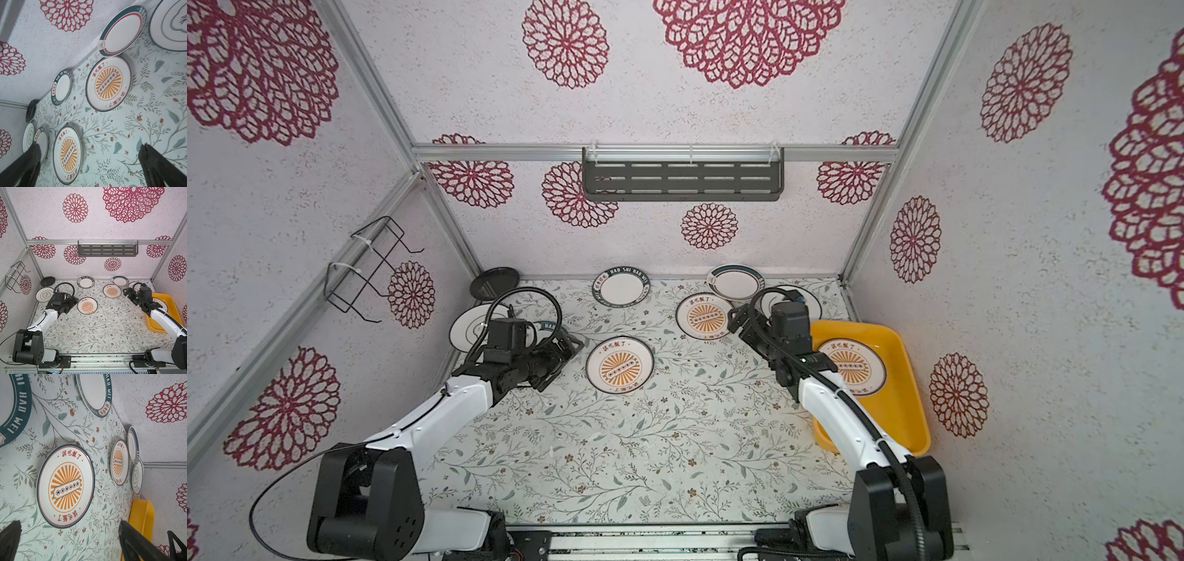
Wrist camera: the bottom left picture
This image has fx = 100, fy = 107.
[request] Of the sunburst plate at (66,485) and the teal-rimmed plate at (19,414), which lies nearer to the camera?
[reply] teal-rimmed plate
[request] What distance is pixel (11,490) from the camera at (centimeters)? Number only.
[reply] 14.7
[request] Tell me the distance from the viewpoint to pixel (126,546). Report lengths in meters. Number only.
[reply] 0.091
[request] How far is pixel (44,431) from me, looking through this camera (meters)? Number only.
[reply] 0.195
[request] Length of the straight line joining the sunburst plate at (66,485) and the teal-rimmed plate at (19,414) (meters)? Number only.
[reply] 0.164
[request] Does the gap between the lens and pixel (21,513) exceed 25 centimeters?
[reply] No.
